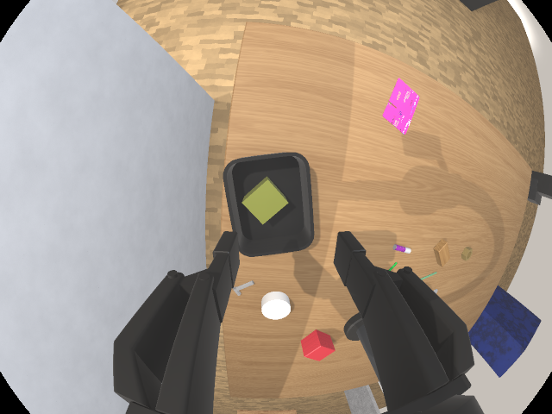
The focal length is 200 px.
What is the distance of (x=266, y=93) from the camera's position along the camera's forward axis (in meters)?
0.240

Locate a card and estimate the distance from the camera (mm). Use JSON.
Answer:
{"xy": [401, 106], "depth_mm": 252}

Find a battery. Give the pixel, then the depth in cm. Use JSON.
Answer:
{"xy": [402, 248], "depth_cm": 31.2}

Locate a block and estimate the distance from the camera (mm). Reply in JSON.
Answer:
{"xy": [265, 200], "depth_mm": 241}

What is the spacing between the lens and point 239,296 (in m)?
0.323

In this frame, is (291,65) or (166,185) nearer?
(291,65)

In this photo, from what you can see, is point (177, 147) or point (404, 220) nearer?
point (404, 220)

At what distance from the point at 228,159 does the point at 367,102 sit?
223 millimetres

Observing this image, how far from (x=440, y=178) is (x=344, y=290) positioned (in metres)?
0.286

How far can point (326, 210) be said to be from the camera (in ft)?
0.954

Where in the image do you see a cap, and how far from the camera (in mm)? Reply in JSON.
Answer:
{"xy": [275, 305], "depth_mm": 307}

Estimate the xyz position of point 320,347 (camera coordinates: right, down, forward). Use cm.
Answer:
(8.7, 27.4, 31.8)

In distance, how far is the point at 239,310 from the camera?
13.11 inches

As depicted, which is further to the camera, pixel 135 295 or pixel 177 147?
pixel 177 147

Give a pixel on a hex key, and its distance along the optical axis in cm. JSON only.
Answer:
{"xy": [241, 287], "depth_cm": 31.0}

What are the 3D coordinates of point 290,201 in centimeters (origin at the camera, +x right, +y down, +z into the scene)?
(2.0, -0.8, 28.0)

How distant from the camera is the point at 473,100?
2.619 ft

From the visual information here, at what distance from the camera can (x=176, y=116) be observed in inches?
17.32

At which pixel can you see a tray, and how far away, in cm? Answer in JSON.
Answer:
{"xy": [286, 221], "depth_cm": 28.7}

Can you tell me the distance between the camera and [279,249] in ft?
0.835

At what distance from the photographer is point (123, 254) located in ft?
0.920

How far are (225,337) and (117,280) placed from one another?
246 millimetres

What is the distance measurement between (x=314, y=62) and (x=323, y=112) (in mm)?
79
